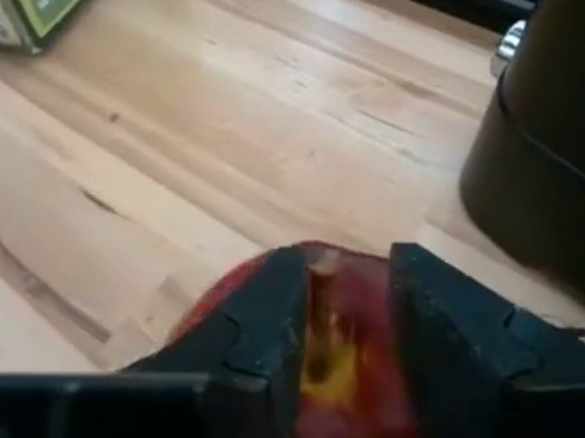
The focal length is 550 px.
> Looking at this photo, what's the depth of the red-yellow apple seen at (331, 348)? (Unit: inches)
4 inches.
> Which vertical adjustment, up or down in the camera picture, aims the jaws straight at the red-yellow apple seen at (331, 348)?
That's a move down.
